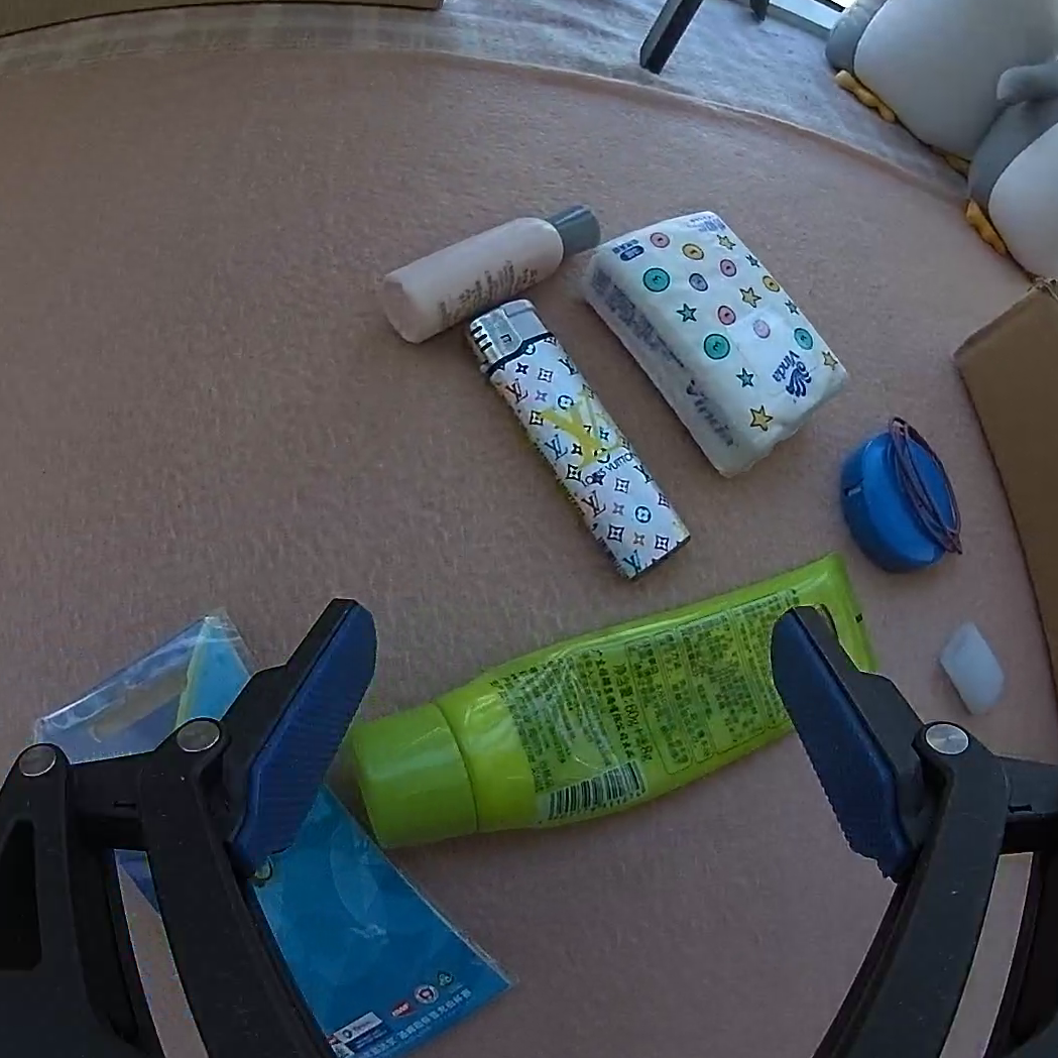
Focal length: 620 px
If the tissue pack were packed so it is in the same image column as the small bottle seen at (487, 270), would that mean pushing it right? Answer: no
After a 90-degree counterclockwise rotation of the image, is the tissue pack positioned above or below the blue packet seen at (331, 850)? Answer: above
Wiping the photo from its left edge toward its right edge, which gets reached sooner, the green tube or the blue packet seen at (331, 850)? Answer: the blue packet
Leaving out the nearer of the lighter and the blue packet seen at (331, 850) to the camera, is the lighter the one left? Answer: yes
